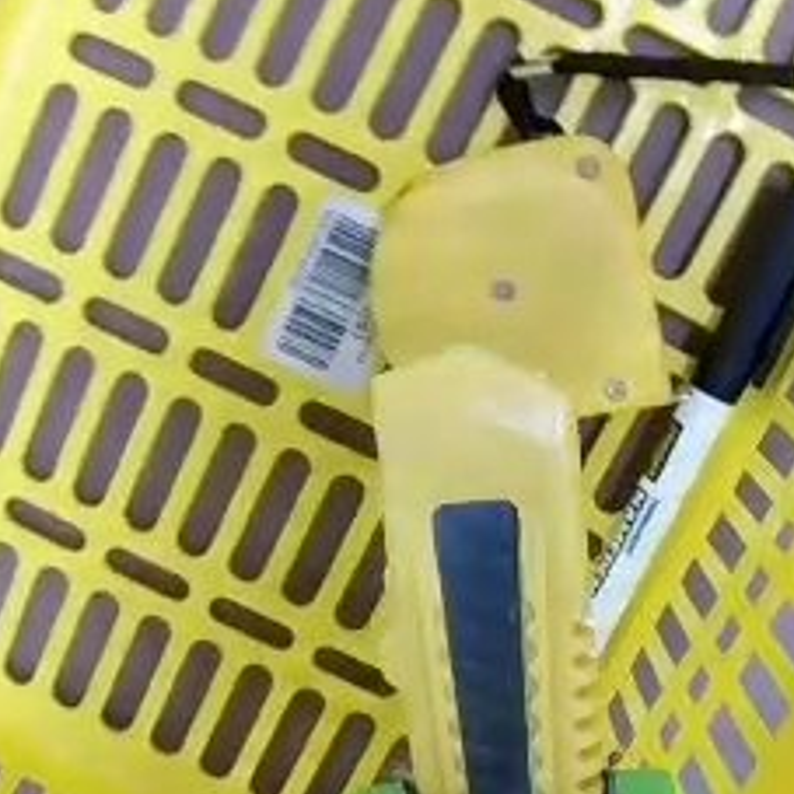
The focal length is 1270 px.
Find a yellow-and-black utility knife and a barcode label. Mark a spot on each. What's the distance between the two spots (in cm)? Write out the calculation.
Yellow-and-black utility knife: at (508, 571), depth ≈ 13.1 cm
Barcode label: at (330, 292), depth ≈ 27.7 cm
Offset across the image ≈ 5.9 cm
Depth offset = 27.7 - 13.1 = 14.6 cm
Total distance = √(offset across the image² + depth offset²) = √(5.9² + 14.6²) = 15.7 cm
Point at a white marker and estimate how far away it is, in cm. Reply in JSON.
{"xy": [722, 372], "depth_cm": 26.9}
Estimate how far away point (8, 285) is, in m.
0.281
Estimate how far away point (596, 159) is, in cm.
24.8
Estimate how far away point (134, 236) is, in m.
0.277
